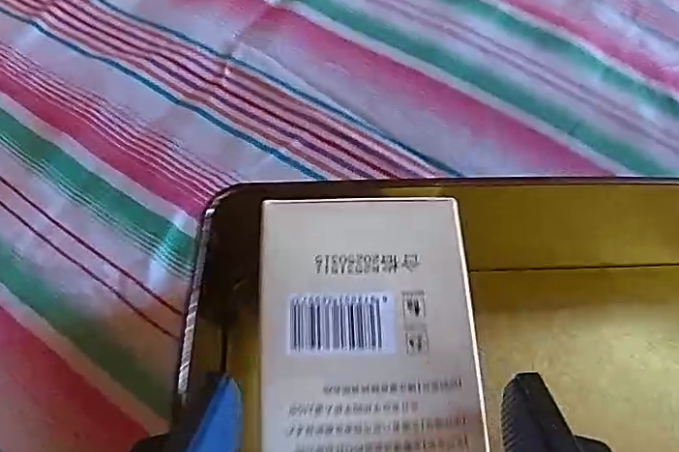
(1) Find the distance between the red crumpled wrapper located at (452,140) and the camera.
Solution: I don't see any red crumpled wrapper in this image.
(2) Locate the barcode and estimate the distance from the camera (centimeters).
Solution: (341,324), 13.5 centimetres
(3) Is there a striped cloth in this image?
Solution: yes
